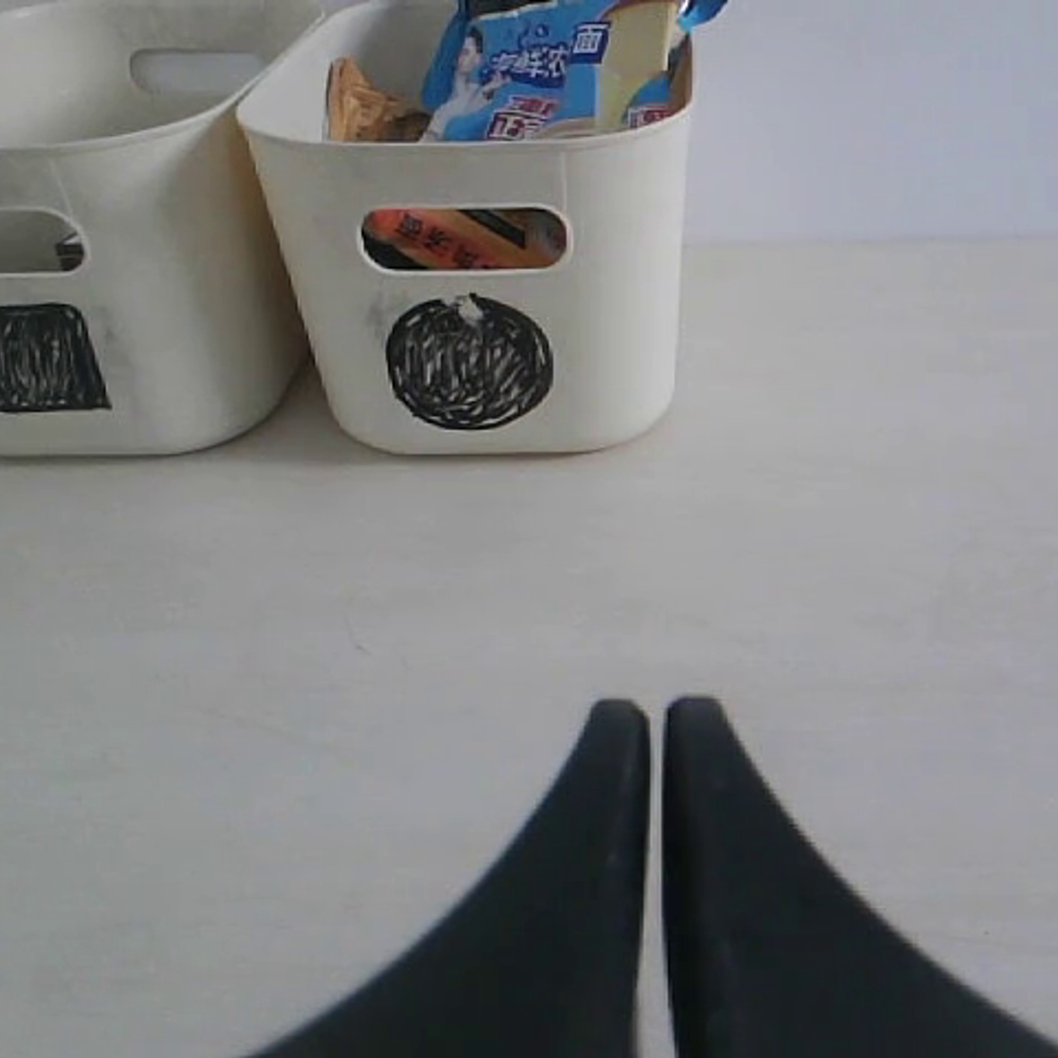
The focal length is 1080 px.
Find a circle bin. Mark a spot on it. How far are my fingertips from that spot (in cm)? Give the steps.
Where the fingertips would meet: at (666, 772), depth: about 12.0 cm
Circle bin: at (486, 287), depth: about 41.9 cm
Ahead = object depth - fingertip depth = 41.9 - 12.0 = 29.9 cm
Right of the fingertips: about -7.1 cm
Down from the fingertips: about -10.7 cm
Distance = sqrt(ahead^2 + right^2 + down^2) = sqrt(29.9^2 + (-7.1)^2 + (-10.7)^2) = 32.5 cm
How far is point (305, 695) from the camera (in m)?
0.363
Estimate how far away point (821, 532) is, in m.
0.430
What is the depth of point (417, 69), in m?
0.585
